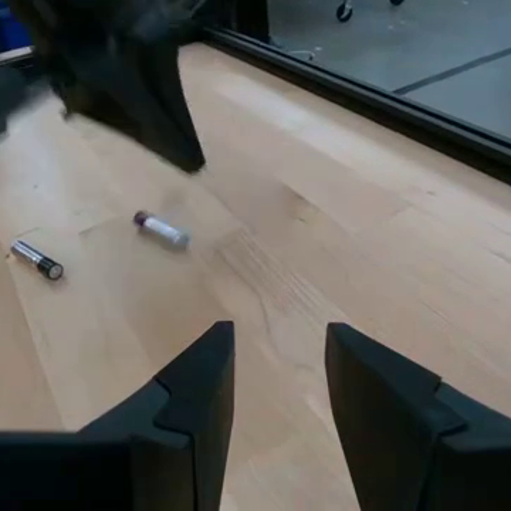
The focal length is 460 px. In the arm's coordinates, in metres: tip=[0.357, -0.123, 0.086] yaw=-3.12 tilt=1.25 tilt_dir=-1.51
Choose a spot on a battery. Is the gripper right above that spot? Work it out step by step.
Battery: at (154, 226)
Going straight down, the gripper lands at: (304, 500)
Gap right in the picture ≈ -0.078 m
Gap up in the picture ≈ 0.170 m
Picture right, in the arm's axes = (cos(yaw), sin(yaw)) = (cos(-3.12), sin(-3.12)) = (-1.000, -0.022)
Picture up, in the arm's axes = (-sin(yaw), cos(yaw)) = (0.022, -1.000)
Move = gap right × picture right + gap up × picture up = -0.078 × (-1.000, -0.022) + 0.170 × (0.022, -1.000) = (0.082, -0.168) m
New position = tip + move = (0.357, -0.123) + (0.082, -0.168) = (0.439, -0.291) m
Distance to move = √(0.082² + (-0.168)²) = 0.187 m
Lined up (within 0.02 m)? 0.187 ≥ 0.02, so no
